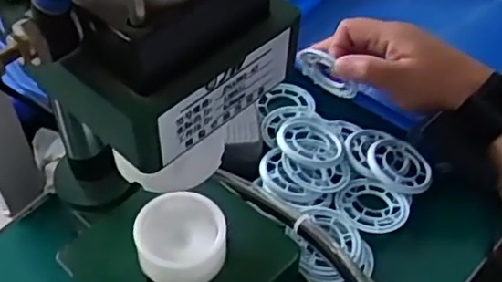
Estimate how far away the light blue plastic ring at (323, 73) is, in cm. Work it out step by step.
Opposite edges: (300, 50), (355, 96)
Actual size ≈ 6.2 cm
Size in pixels = √((355 - 300)² + (96 - 50)²) = 72 px
Focal length ≈ 620 px
Distance from the camera = focal length · actual size / size in pixels = 620 · 6.2 / 72 = 53.4 cm
